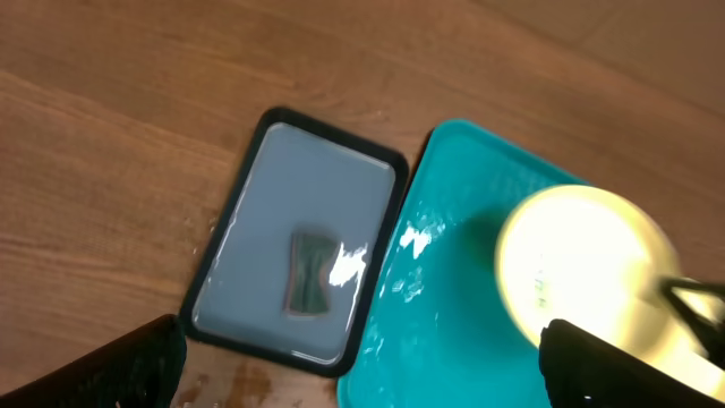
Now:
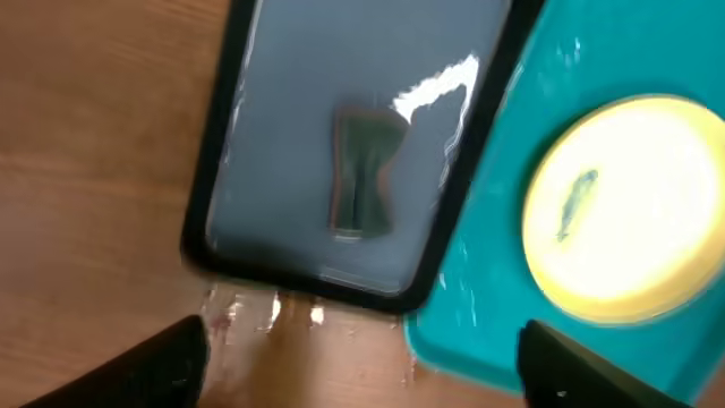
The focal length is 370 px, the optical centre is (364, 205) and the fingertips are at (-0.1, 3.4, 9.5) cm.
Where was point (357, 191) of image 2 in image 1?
[306, 282]
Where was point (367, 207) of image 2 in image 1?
[312, 294]
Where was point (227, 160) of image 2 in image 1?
[217, 259]
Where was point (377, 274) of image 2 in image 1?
[318, 347]
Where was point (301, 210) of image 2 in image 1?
[265, 297]
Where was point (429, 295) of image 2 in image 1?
[355, 363]
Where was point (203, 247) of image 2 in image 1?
[190, 323]
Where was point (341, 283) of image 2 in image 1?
[290, 354]
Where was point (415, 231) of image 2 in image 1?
[344, 313]
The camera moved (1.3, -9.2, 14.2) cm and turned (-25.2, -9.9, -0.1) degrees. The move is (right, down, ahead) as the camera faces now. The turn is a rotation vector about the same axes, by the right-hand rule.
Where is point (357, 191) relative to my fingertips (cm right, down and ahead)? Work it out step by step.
In image 1: (306, 282)
Lens distortion: small
Corrected for the turn = (306, 282) rotated by (25.2, 9.9, 0.1) degrees = (371, 116)
Disparity in y = 116 - 191 = -75 px
Pixels from centre = 116 - 205 = -89 px
Depth = (focal length × move down - pixels from centre × move ahead) / disparity = (370 × (-9.2) - (-89) × 14.2) / (-75) = (-3404 - (-1263.8)) / (-75) = -2140.2 / (-75) = 28.5 cm
Right of the camera = (x - centre x) × depth / focal length = (357 - 364) × 28.5 / 370 = -0.5 cm
Down from the camera = (y - centre y) × depth / focal length = (191 - 205) × 28.5 / 370 = -1.1 cm
From the fingertips = (right, down, depth) - fingertips = (-0.5, -1.1, 28.5) - (-0.1, 3.4, 9.5) = (-0.4, -4.5, 19.0) cm
Between the fingers? no
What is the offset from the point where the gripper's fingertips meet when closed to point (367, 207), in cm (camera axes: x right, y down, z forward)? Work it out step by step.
In image 1: (312, 294)
Lens distortion: small
Corrected for the turn = (312, 294) rotated by (25.2, 9.9, 0.1) degrees = (377, 128)
Disparity in y = 128 - 207 = -79 px
Pixels from centre = 128 - 205 = -77 px
Depth = (focal length × move down - pixels from centre × move ahead) / disparity = (370 × (-9.2) - (-77) × 14.2) / (-79) = (-3404 - (-1093.4)) / (-79) = -2310.6 / (-79) = 29.2 cm
Right of the camera = (x - centre x) × depth / focal length = (367 - 364) × 29.2 / 370 = 0.2 cm
Down from the camera = (y - centre y) × depth / focal length = (207 - 205) × 29.2 / 370 = 0.2 cm
From the fingertips = (right, down, depth) - fingertips = (0.2, 0.2, 29.2) - (-0.1, 3.4, 9.5) = (0.3, -3.2, 19.7) cm
Between the fingers? no
